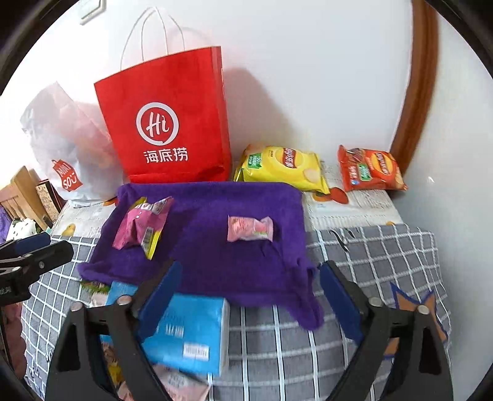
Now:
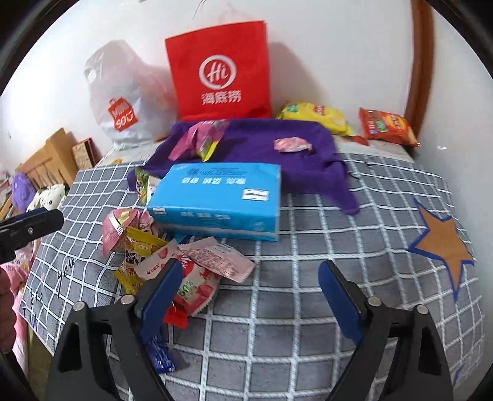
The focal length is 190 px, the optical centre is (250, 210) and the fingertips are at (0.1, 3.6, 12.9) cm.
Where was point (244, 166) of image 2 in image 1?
[183, 307]
